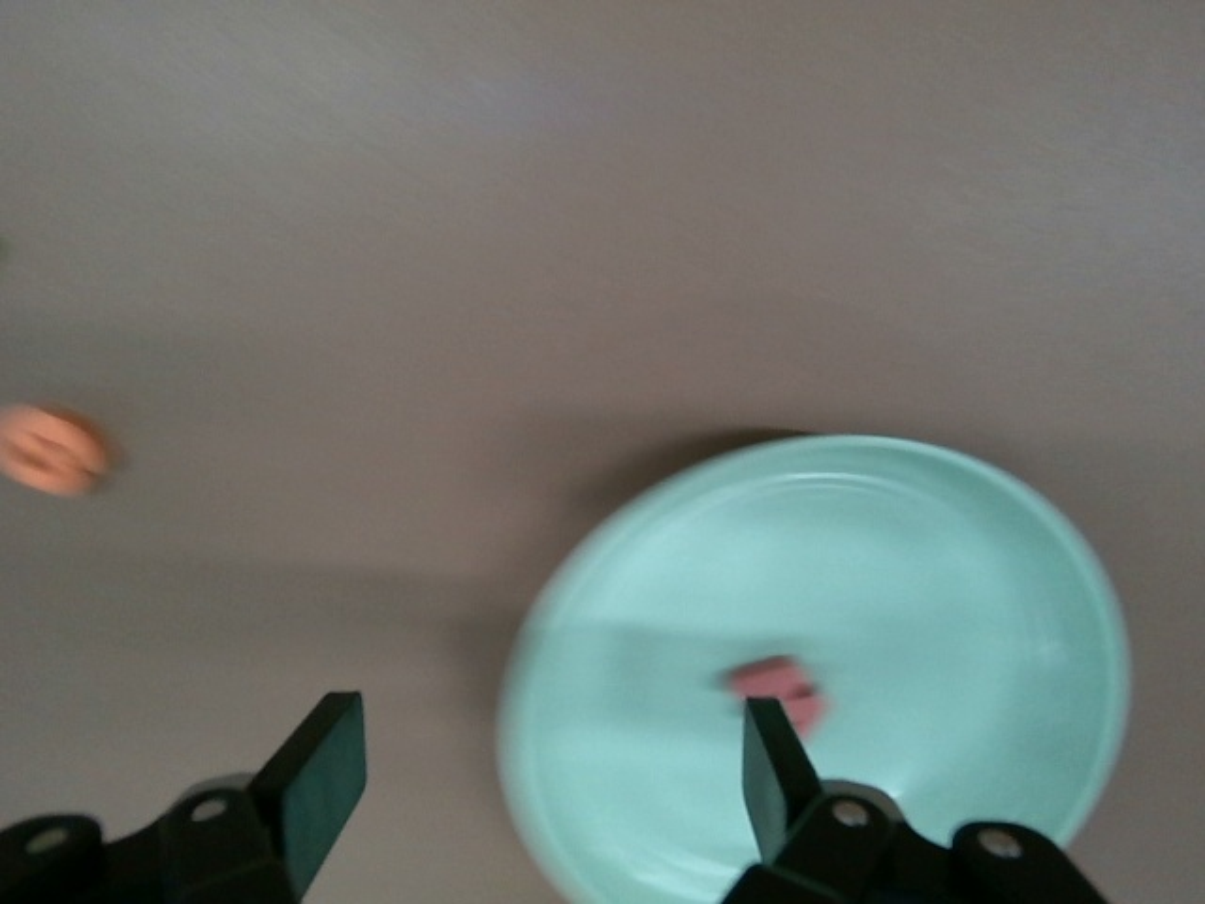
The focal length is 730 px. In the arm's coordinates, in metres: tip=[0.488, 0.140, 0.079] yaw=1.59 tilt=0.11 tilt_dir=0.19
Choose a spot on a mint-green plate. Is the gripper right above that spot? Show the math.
Mint-green plate: pixel (947, 607)
Going straight down, the gripper lands at: (566, 604)
Offset right in the picture ≈ 0.129 m
Offset up in the picture ≈ -0.012 m
Picture right, in the arm's axes = (cos(yaw), sin(yaw)) = (cos(1.59), sin(1.59)) = (-0.019, 1.000)
Picture up, in the arm's axes = (-sin(yaw), cos(yaw)) = (-1.000, -0.019)
Move = offset right × picture right + offset up × picture up = 0.129 × (-0.019, 1.000) + (-0.012) × (-1.000, -0.019) = (0.010, 0.129) m
New position = tip + move = (0.488, 0.140) + (0.010, 0.129) = (0.498, 0.269) m
Distance to move = √(0.010² + 0.129²) = 0.129 m
Lined up (within 0.02 m)? 0.129 ≥ 0.02, so no
